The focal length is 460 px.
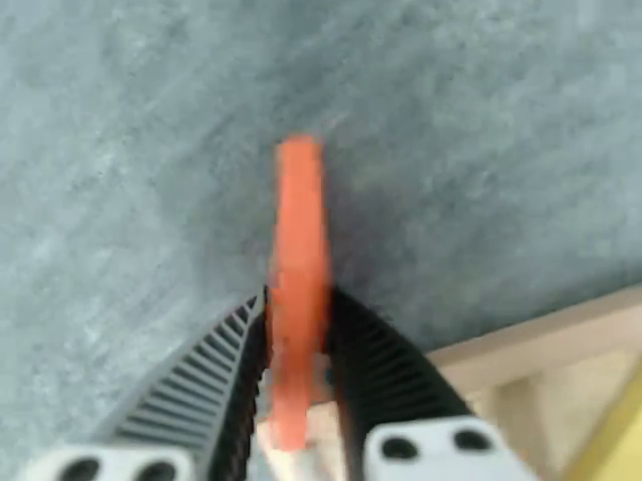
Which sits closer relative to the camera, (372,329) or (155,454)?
(155,454)

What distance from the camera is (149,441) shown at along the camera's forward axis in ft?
0.251

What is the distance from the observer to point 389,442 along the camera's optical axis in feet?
0.242

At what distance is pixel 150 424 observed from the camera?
0.080 m

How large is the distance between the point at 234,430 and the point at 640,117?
12.2 centimetres

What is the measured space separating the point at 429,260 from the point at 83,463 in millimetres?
97

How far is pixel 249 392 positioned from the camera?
9.7cm

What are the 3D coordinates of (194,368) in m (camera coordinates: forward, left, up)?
(0.093, 0.024, -0.027)

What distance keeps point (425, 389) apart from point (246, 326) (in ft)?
0.139

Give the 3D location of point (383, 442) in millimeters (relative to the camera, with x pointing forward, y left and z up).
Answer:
(73, -12, -33)

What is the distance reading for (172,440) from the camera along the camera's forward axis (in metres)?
0.077

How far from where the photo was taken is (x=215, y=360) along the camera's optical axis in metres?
0.095

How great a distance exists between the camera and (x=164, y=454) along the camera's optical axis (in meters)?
0.072

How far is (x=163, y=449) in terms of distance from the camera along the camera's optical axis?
2.90 inches

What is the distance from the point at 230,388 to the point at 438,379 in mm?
41

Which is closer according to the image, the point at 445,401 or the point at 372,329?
the point at 445,401

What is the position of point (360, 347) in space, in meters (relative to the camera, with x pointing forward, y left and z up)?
(0.102, -0.011, -0.025)

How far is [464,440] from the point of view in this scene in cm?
7.6

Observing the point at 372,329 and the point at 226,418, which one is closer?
the point at 226,418

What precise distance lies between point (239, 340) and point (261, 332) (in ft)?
0.037
